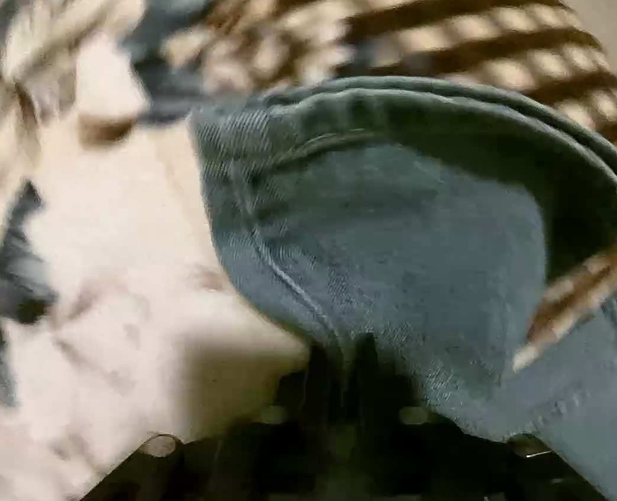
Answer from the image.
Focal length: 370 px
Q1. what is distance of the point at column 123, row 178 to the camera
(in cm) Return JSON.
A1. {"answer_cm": 12.1}

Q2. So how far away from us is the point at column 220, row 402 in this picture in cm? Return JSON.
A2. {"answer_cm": 11.2}

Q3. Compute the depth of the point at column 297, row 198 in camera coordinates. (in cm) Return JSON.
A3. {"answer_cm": 12.3}

